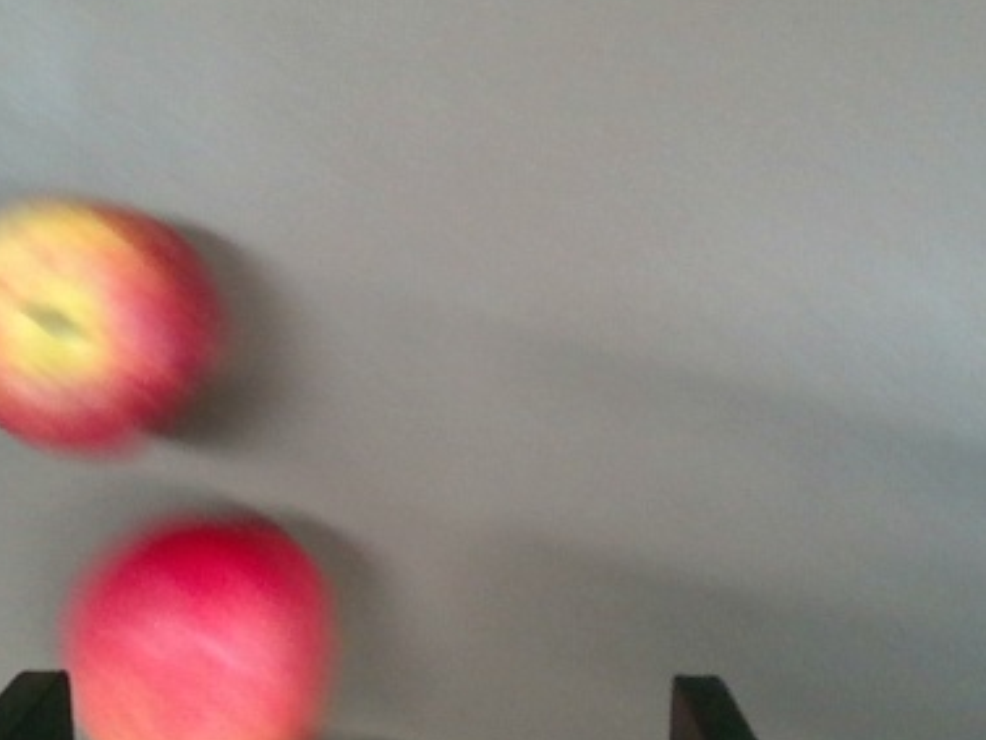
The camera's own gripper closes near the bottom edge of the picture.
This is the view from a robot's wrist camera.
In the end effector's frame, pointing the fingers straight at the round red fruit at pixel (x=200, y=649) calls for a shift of 5.3 cm left and 2.9 cm down.
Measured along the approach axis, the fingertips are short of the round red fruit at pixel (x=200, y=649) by 10.5 cm.
